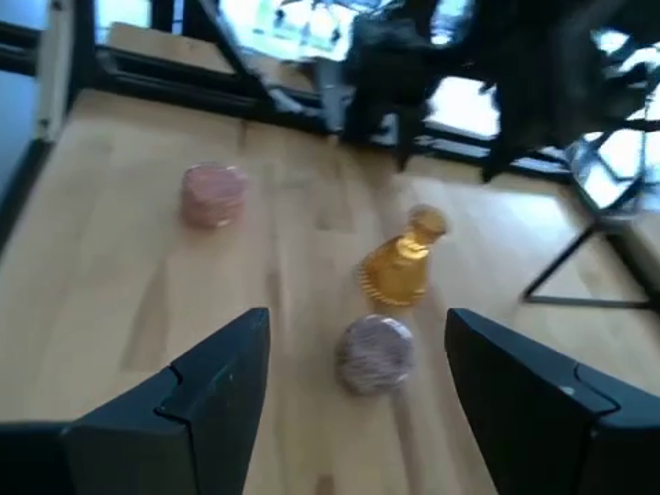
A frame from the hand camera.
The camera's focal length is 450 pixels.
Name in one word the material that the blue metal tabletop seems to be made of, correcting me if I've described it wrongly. Wood
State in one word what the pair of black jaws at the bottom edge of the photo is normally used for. Gripping
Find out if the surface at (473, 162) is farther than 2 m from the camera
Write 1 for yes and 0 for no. 0
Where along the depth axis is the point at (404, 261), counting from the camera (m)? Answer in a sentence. Its depth is about 0.435 m.
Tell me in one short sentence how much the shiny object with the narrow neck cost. I can't tell its price from the photo.
